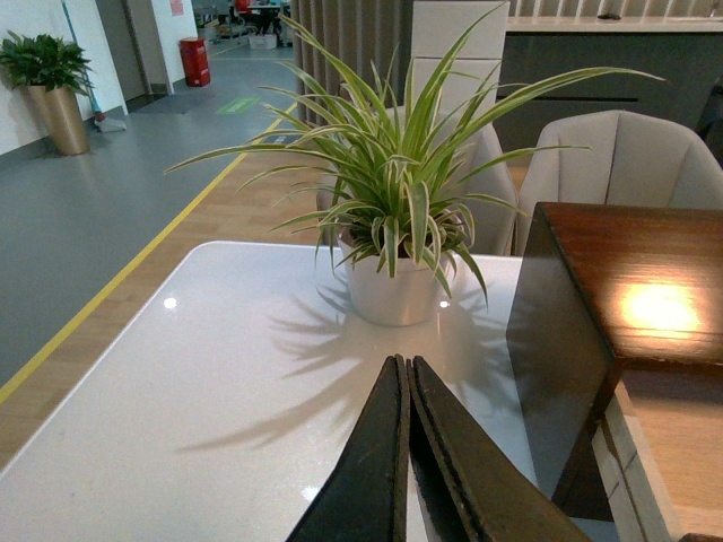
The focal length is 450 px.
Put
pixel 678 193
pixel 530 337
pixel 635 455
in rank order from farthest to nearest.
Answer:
1. pixel 678 193
2. pixel 530 337
3. pixel 635 455

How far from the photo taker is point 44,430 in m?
0.510

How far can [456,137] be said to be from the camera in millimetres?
530

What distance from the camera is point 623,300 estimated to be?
35.4 centimetres

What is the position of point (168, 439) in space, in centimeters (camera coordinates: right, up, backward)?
(-21.4, -18.1, -50.1)

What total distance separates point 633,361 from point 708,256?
0.188 meters

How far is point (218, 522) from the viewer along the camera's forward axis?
0.423 meters

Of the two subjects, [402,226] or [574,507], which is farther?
[402,226]

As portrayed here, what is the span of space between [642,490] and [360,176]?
418 millimetres

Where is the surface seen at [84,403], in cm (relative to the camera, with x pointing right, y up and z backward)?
(-33.6, -15.3, -54.3)

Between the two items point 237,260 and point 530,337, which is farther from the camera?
point 237,260

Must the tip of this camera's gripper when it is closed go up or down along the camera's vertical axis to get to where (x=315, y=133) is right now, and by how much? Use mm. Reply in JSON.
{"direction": "up", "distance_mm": 189}

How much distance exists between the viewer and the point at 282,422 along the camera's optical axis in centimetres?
52.0

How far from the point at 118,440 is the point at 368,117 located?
0.469m

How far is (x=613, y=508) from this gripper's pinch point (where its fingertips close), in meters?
0.298

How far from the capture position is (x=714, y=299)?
0.357 metres

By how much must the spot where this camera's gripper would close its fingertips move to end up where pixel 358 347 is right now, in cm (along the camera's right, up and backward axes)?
(-1.2, -7.5, -52.4)

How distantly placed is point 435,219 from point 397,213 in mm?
50

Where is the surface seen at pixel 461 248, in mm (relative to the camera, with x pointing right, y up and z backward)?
(126, 36, -566)

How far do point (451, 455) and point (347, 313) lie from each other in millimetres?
621

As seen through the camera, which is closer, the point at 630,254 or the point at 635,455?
the point at 635,455

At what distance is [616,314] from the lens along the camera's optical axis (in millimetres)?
341

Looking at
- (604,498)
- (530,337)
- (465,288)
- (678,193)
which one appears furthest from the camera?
(678,193)

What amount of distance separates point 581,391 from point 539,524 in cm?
33.6

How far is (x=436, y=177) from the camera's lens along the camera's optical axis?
59.2 cm

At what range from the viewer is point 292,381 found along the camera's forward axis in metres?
0.574

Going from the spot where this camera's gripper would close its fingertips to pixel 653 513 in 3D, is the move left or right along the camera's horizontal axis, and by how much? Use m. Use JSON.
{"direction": "right", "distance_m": 0.161}
